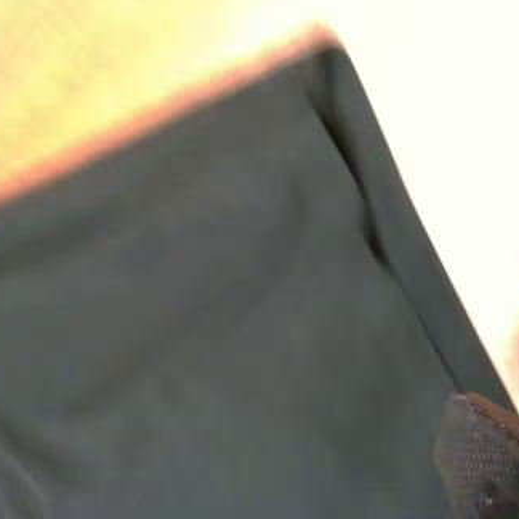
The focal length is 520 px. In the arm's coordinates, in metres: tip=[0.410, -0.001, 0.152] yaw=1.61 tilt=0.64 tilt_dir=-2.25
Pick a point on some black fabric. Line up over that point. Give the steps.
Black fabric: pixel (189, 321)
Going straight down, the gripper lands at: (378, 299)
Gap right in the picture ≈ -0.100 m
Gap up in the picture ≈ -0.020 m
Picture right, in the arm's axes = (cos(yaw), sin(yaw)) = (cos(1.61), sin(1.61)) = (-0.039, 0.999)
Picture up, in the arm's axes = (-sin(yaw), cos(yaw)) = (-0.999, -0.039)
Move = gap right * picture right + gap up * picture up = -0.100 * (-0.039, 0.999) + (-0.020) * (-0.999, -0.039) = (0.024, -0.099) m
Target = tip + move = (0.410, -0.001) + (0.024, -0.099) = (0.434, -0.100) m
Distance to move = sqrt(0.024^2 + (-0.099)^2) = 0.102 m
Lined up before the move (within 0.02 m)? 0.102 >= 0.02, so no
